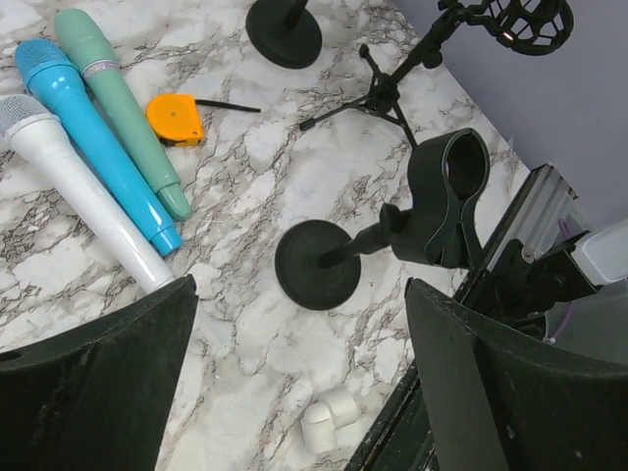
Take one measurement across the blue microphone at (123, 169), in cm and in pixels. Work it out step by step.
Real size ≈ 23.1 cm
Edge pixels: (22, 42), (181, 241)
Size in the image = √((181 - 22)² + (241 - 42)²) = 255 px
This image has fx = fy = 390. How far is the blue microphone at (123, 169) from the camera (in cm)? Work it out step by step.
Depth = focal length · real size / size in the image = 390 · 23.1 / 255 = 35.3 cm
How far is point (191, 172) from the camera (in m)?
0.432
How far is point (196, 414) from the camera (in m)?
0.373
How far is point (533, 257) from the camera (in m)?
0.628
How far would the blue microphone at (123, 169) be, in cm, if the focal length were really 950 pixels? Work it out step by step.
Depth = focal length · real size / size in the image = 950 · 23.1 / 255 = 86.1 cm
